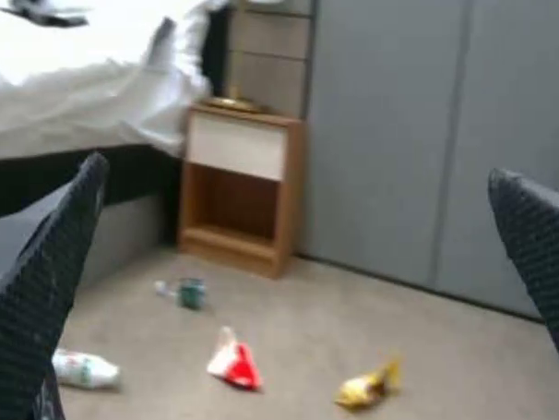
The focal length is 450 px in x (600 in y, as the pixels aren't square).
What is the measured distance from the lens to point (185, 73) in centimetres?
153.9

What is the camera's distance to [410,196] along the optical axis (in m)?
1.692

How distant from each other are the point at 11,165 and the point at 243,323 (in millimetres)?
637

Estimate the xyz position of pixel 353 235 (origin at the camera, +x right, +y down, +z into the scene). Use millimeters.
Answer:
(289, 74, 1771)

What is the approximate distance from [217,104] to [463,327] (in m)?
0.990

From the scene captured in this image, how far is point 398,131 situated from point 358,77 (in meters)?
0.212

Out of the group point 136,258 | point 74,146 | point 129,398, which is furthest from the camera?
point 136,258

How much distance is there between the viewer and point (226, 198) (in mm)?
1836

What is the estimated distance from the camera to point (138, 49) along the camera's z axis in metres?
1.256

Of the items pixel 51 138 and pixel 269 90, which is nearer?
pixel 51 138

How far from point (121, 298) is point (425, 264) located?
43.04 inches

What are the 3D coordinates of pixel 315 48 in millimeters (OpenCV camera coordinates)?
(135, -465, 1710)

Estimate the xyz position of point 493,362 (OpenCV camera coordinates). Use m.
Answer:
(0.597, 0.318, 1.275)

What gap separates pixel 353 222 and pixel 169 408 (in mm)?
1062

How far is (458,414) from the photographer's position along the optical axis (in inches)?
40.05

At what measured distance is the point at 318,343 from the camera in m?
1.198

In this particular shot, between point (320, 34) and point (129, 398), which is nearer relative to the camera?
point (129, 398)

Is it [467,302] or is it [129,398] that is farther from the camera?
[467,302]

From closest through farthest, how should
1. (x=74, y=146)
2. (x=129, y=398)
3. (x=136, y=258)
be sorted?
(x=129, y=398) < (x=74, y=146) < (x=136, y=258)

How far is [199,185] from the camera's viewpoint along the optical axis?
1686 mm

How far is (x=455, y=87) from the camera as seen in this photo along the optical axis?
1605mm

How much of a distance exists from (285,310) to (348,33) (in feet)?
2.706

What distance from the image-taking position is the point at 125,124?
49.03 inches
